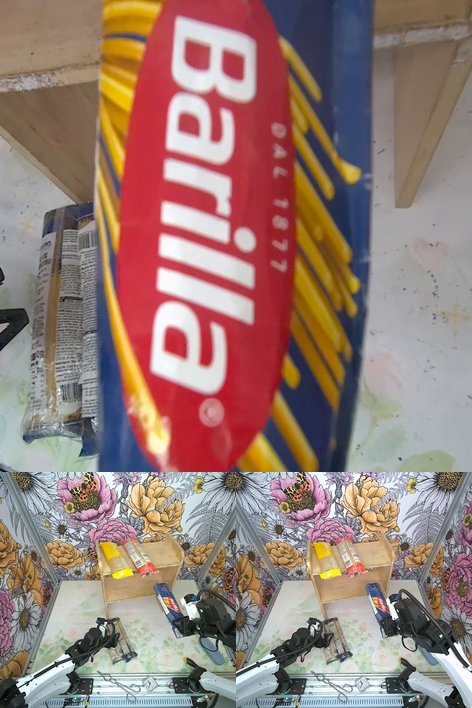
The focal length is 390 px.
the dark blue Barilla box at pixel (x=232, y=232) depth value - 2.5 inches
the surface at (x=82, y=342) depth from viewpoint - 16.4 inches
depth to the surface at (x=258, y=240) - 2.5 inches
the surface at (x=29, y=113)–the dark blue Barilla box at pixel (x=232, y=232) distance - 16.6 inches
